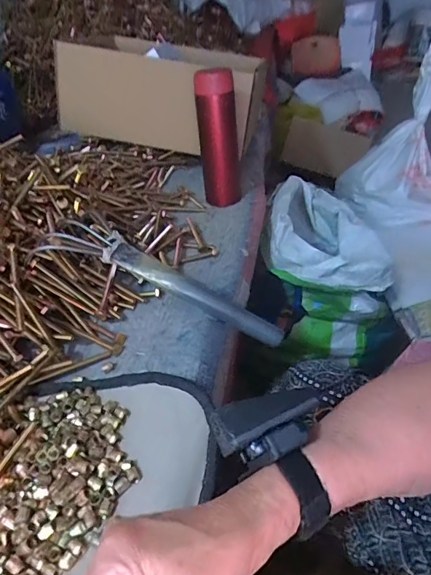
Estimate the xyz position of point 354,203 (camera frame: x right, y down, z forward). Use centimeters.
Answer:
(32.1, -19.4, 99.7)

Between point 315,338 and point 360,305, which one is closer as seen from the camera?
point 360,305

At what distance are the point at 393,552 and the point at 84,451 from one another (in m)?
0.265

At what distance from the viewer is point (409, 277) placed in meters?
0.874

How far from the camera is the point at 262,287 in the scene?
76.8cm

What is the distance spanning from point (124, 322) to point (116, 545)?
0.305 meters

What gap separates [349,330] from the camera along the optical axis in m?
0.829

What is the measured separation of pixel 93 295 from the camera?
51.7cm

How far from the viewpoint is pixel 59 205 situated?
1.811 feet

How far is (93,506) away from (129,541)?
13.3cm

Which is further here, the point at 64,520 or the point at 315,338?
the point at 315,338

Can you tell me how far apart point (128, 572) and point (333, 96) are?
90.11 inches

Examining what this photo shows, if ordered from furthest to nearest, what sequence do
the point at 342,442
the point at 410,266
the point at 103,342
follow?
the point at 410,266 → the point at 103,342 → the point at 342,442

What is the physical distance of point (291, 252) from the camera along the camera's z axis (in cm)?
70.5

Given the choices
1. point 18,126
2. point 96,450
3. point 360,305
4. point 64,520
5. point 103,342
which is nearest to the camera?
point 64,520

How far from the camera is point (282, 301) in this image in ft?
2.578

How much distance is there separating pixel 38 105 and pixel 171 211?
0.761 m

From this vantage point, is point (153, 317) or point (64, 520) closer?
point (64, 520)

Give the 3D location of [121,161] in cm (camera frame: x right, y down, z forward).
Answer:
(-18.1, -24.2, 83.2)

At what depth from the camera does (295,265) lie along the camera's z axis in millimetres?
700

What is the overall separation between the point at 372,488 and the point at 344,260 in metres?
0.423

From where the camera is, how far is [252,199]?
30.22 inches

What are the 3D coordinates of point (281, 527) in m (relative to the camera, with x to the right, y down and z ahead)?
(0.037, 0.135, 0.243)
